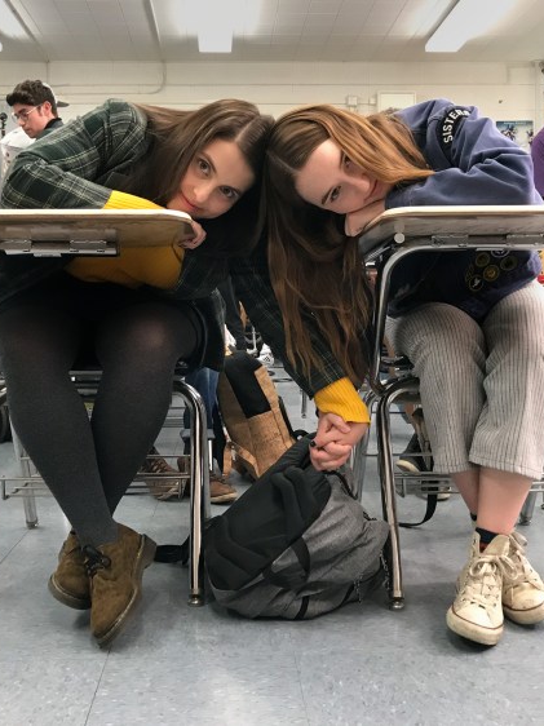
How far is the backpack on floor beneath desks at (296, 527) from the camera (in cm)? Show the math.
Edge pixels: (212, 600), (346, 477)
Actual size ≈ 29.2 cm
Apparent size = √((346 - 212)² + (600 - 477)²) = 182 px
Focal length ≈ 700 px
Depth = focal length · actual size / apparent size = 700 · 29.2 / 182 = 112.3 cm
